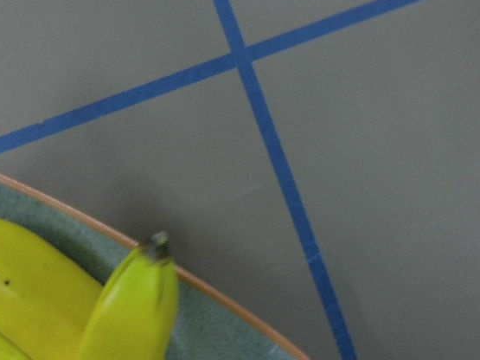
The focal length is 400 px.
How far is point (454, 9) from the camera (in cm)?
26.8
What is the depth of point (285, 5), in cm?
26.2
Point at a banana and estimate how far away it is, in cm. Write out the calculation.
Pixel: (132, 318)
Edges: (103, 291), (176, 312)
Size in pixels = √((176 − 103)² + (312 − 291)²) = 76 px
Physical size ≈ 3.4 cm
Depth = focal length × physical size ÷ size in pixels = 400 × 3.4 ÷ 76 = 17.9 cm
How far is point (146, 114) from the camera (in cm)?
25.8
